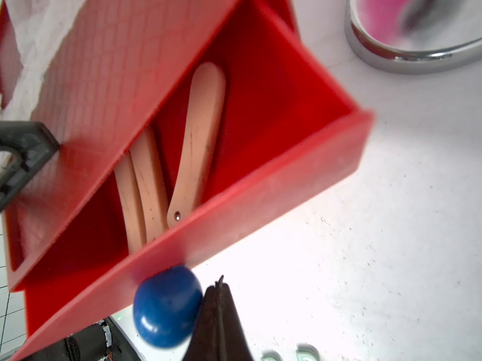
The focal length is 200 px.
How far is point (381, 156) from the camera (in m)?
0.204
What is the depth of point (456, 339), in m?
0.170
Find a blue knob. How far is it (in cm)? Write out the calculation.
Position in the image: (167, 307)
Opposite edges: (136, 325), (202, 292)
Apparent size = sqrt((202 - 136)^2 + (325 - 292)^2) = 74 px
Actual size ≈ 3.0 cm
Distance = focal length * actual size / apparent size = 200 * 3.0 / 74 = 8.1 cm
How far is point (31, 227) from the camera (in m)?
0.113
